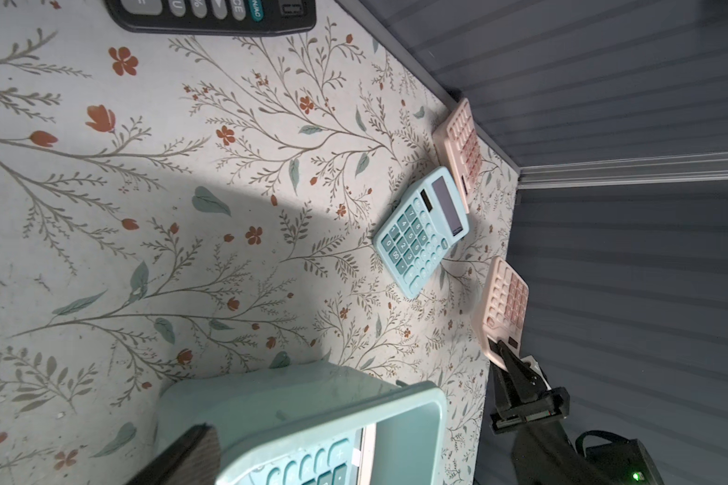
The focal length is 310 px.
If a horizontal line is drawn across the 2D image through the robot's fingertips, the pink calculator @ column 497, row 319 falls above it.
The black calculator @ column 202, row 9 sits 274 mm from the gripper's fingertips.
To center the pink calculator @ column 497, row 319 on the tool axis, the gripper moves 193 mm to the right and 181 mm down.
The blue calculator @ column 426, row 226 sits 365 mm from the gripper's fingertips.
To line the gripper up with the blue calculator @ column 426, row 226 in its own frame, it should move 90 mm to the right and 67 mm down.
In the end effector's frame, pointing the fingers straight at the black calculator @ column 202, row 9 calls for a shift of 112 mm to the left and 137 mm up.
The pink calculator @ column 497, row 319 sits 400 mm from the gripper's fingertips.
